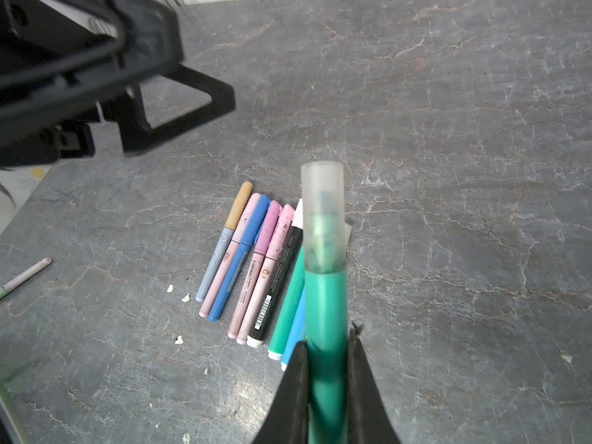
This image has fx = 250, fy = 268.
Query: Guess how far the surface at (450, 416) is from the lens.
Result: approx. 6.7 in
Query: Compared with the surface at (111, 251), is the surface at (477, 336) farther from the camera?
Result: no
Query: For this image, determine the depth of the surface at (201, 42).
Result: approx. 20.5 in
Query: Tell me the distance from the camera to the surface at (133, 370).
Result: approx. 12.0 in
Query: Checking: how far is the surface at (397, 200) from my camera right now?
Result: approx. 9.5 in
